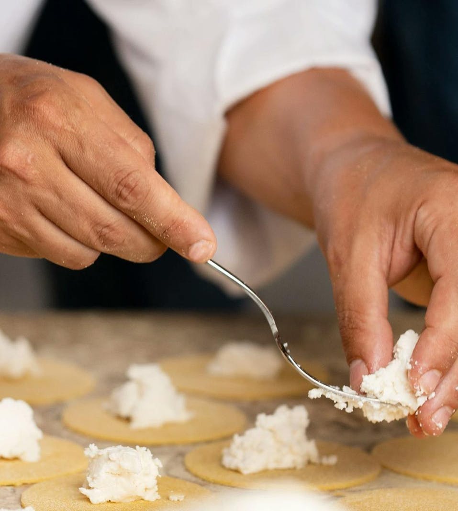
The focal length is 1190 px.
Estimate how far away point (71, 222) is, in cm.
55.0
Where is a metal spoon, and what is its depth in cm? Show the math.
Position in the image: (285, 345)
Edges: (208, 261), (394, 404)
Apparent span = sqrt((394 - 208)^2 + (404 - 261)^2) = 235 px
True span: about 11.2 cm
Distance from the camera = focal length * true span / apparent span = 1190 * 11.2 / 235 = 56.7 cm
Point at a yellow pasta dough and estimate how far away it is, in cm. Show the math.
Position in the image: (288, 478)
Edges: (186, 467), (379, 470)
Apparent span = sqrt((379 - 186)^2 + (470 - 467)^2) = 193 px
True span: about 9.3 cm
Distance from the camera = focal length * true span / apparent span = 1190 * 9.3 / 193 = 57.3 cm
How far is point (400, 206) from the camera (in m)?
0.562
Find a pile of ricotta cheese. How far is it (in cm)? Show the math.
Position in the image: (384, 387)
Edges: (348, 412), (418, 339)
Apparent span = sqrt((418 - 348)^2 + (412 - 339)^2) = 101 px
True span: about 4.5 cm
Distance from the camera = focal length * true span / apparent span = 1190 * 4.5 / 101 = 53.0 cm
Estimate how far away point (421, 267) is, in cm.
58.4
